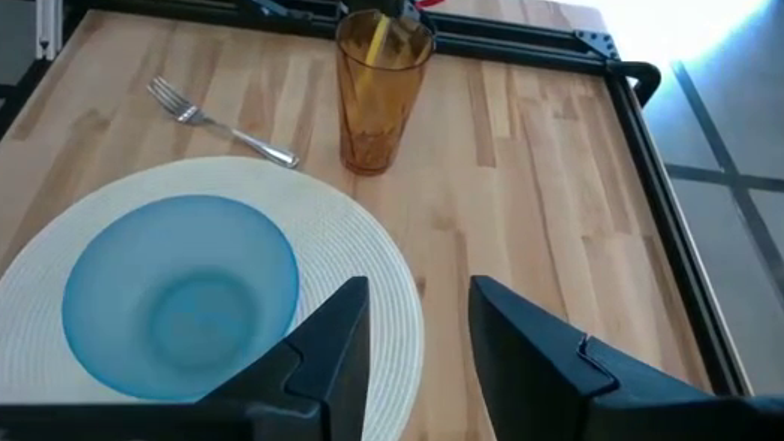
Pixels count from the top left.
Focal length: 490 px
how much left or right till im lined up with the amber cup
14 mm left
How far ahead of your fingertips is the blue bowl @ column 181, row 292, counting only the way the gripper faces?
about 290 mm
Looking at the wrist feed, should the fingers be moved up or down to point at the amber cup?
up
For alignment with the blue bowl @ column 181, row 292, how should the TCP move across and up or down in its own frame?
193 mm left, then 159 mm down
